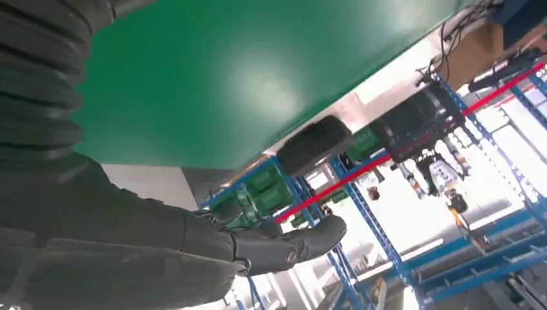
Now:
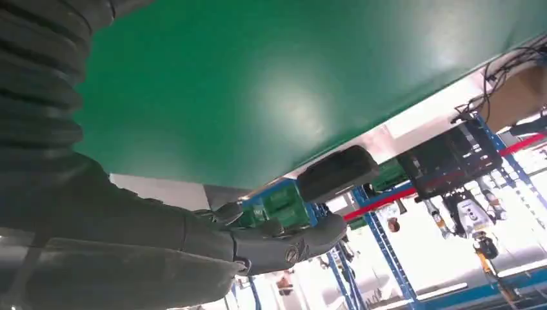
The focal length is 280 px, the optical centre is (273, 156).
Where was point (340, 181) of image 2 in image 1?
[318, 152]
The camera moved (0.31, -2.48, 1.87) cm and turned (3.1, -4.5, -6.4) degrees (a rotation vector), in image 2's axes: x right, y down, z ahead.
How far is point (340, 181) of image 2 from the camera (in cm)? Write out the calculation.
Same point in image 1: (318, 152)
Lens distortion: small
Without the rotation = (318, 152) rotated by (-3.1, 4.5, 6.4) degrees = (340, 174)
Disparity in y = 174 - 181 = -7 px, too small to triangulate
Depth ≈ 92.3 cm
